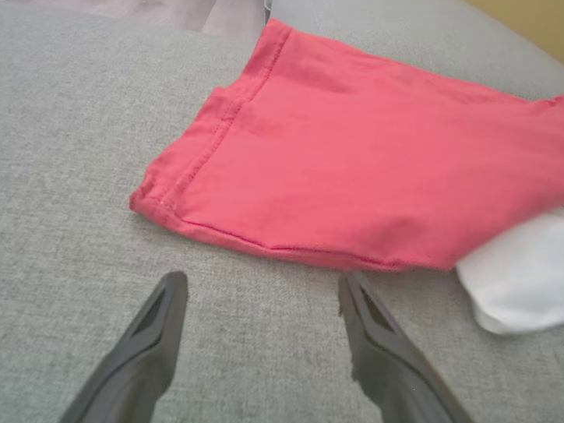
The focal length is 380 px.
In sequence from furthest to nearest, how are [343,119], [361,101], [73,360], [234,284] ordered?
[361,101] → [343,119] → [234,284] → [73,360]

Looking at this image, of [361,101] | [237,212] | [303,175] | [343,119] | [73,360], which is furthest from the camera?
[361,101]

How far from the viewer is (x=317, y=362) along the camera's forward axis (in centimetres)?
12.2

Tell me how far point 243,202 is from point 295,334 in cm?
6.1

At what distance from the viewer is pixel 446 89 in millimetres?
329

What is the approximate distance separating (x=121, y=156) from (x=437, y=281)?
5.84 inches

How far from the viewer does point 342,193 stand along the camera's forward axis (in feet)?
0.57

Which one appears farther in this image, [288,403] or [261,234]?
[261,234]

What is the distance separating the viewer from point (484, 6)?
4.042ft

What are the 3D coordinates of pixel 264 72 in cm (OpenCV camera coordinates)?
(-1.2, -9.1, 26.1)

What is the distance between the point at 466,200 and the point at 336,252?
64 mm

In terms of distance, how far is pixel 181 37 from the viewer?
31.9 cm

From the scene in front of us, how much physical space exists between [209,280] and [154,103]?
0.13 m

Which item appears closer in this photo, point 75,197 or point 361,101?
point 75,197

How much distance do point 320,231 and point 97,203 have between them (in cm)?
8.9

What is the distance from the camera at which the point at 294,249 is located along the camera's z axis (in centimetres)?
14.6

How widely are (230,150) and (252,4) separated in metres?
2.21

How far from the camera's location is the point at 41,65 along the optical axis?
0.23 m

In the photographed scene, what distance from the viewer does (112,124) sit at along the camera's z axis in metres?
0.19

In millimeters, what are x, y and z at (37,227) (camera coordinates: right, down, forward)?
(-90, 5, 135)

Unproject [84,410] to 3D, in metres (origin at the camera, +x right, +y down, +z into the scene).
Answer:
(-0.034, 0.034, 0.060)

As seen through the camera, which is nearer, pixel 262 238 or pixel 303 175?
pixel 262 238

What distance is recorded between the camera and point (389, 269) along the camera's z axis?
145 millimetres
